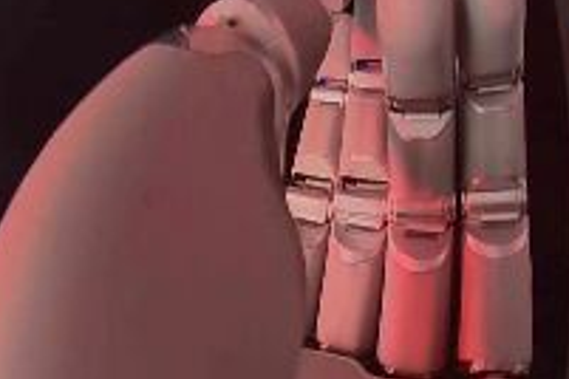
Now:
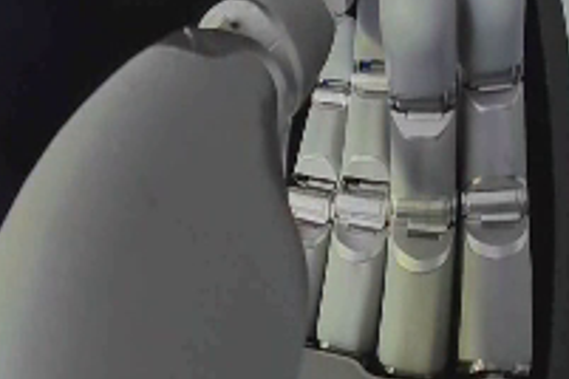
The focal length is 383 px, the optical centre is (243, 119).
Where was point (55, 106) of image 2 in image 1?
[69, 89]
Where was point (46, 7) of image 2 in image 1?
out of view
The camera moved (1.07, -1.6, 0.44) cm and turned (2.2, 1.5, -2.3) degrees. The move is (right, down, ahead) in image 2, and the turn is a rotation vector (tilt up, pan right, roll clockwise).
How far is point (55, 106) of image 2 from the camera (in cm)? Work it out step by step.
Same point in image 1: (69, 89)
Lens distortion: too large to triangulate
Estimated depth ≈ 80.9 cm
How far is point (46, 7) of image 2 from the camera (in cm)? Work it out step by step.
Same point in image 1: out of view, so can't triangulate
Estimated depth ≈ 91.8 cm
